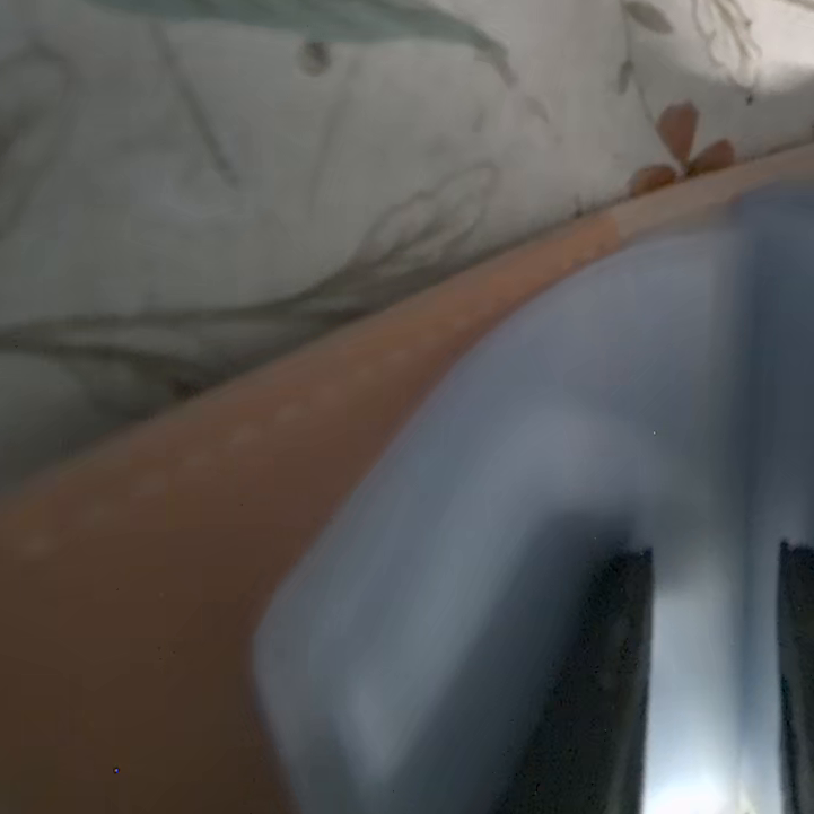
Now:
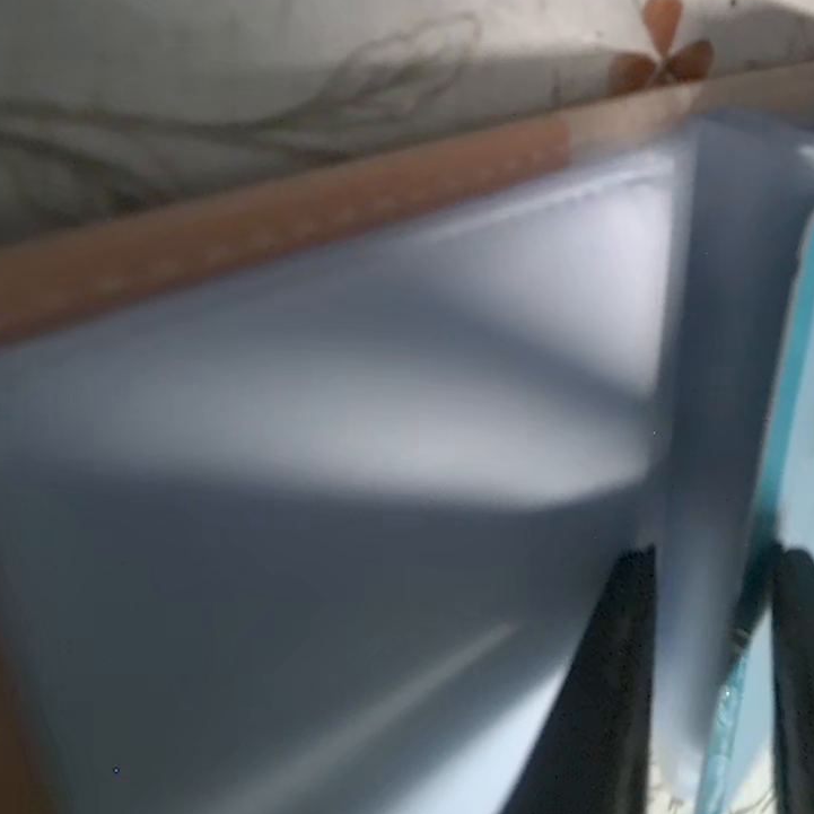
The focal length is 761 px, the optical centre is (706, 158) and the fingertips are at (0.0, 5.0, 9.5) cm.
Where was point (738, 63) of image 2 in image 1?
[761, 152]
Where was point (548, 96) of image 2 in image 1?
[567, 221]
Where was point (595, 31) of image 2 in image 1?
[612, 152]
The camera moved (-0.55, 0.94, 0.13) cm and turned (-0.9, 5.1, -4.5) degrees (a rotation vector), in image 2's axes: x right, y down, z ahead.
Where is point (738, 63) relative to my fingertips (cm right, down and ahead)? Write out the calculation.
Same point in image 1: (761, 152)
Lens distortion: small
With the camera's turn undone = (761, 152) rotated by (0.9, -5.1, 4.5) degrees = (694, 142)
Shift in y = 142 - 63 = 79 px
Pixels from centre = 142 - 158 = -16 px
Depth = (focal length * move down - pixels from centre * move ahead) / shift = (761 * 0.94 - (-16) * 0.13) / 79 = (715.34 - (-2.08)) / 79 = 717.42 / 79 = 9.1 cm
Right of the camera = (x - centre x) * depth / focal length = (738 - 706) * 9.1 / 761 = 0.4 cm
Down from the camera = (y - centre y) * depth / focal length = (63 - 158) * 9.1 / 761 = -1.1 cm
Offset = (right, down, depth) - fingertips = (0.4, -1.1, 9.1) - (0.0, 5.0, 9.5) = (0.4, -6.1, -0.4) cm
Would closing now pinch that exact spot? no
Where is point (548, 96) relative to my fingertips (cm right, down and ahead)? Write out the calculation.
Same point in image 1: (567, 221)
Lens distortion: small
With the camera's turn undone = (567, 221) rotated by (0.9, -5.1, 4.5) degrees = (492, 196)
Shift in y = 196 - 96 = 100 px
Pixels from centre = 196 - 158 = 38 px
Depth = (focal length * move down - pixels from centre * move ahead) / shift = (761 * 0.94 - 38 * 0.13) / 100 = (715.34 - 4.94) / 100 = 710.4 / 100 = 7.1 cm
Right of the camera = (x - centre x) * depth / focal length = (548 - 706) * 7.1 / 761 = -1.5 cm
Down from the camera = (y - centre y) * depth / focal length = (96 - 158) * 7.1 / 761 = -0.6 cm
Offset = (right, down, depth) - fingertips = (-1.5, -0.6, 7.1) - (0.0, 5.0, 9.5) = (-1.5, -5.6, -2.4) cm
Would closing now pinch that exact spot? no
